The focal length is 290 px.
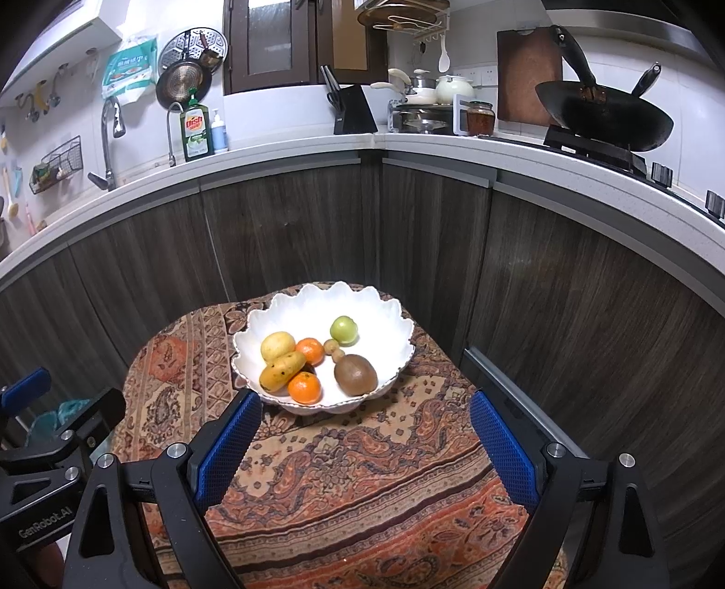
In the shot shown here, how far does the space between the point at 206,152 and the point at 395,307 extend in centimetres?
90.8

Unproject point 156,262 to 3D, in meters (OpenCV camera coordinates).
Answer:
(-0.502, -0.085, 0.561)

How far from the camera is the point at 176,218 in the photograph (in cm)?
54.3

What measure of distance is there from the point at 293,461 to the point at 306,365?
0.484 ft

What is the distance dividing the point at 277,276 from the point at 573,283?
0.665 metres

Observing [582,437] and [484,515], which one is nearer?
[484,515]

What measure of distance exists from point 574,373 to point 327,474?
36.9 centimetres

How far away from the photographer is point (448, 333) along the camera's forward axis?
1.997 feet

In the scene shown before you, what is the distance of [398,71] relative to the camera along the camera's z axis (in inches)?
33.65

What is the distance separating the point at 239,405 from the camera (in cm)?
9.5

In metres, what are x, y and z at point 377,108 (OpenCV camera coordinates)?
(0.063, -0.830, 1.077)

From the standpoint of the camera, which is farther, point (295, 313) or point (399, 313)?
point (295, 313)

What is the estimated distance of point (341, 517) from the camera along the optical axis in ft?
0.808

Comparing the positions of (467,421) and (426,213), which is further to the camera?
(426,213)

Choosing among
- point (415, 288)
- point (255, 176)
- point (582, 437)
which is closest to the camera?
point (582, 437)

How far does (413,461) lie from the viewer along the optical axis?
306 mm

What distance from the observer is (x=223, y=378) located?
43.2 cm

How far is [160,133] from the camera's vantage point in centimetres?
77.0

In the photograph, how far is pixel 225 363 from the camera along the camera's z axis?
46.0 centimetres

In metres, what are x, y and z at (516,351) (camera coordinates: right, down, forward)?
(0.264, 0.095, 0.432)

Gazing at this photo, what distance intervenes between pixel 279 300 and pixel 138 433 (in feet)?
1.170

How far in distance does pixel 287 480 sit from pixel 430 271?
19.28 inches

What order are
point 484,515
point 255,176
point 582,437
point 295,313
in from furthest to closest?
point 255,176, point 295,313, point 582,437, point 484,515
